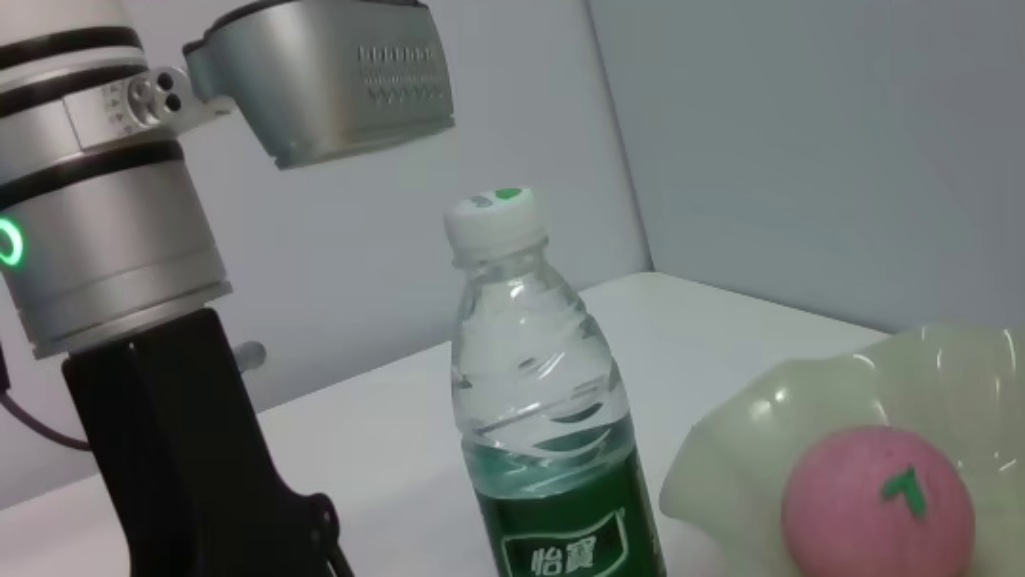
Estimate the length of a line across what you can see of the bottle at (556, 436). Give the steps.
Actual size ≈ 5.9 cm
Edges: (464, 457), (632, 420)
Size in pixels = √((632 − 464)² + (457 − 420)²) = 172 px
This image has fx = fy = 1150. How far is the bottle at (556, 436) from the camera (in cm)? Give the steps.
Depth = focal length × actual size ÷ size in pixels = 1150 × 5.9 ÷ 172 = 39.4 cm
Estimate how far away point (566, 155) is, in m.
0.878
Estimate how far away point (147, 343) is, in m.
0.316
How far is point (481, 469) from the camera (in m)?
0.394
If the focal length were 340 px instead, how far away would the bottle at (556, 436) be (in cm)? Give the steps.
Depth = focal length × actual size ÷ size in pixels = 340 × 5.9 ÷ 172 = 11.7 cm
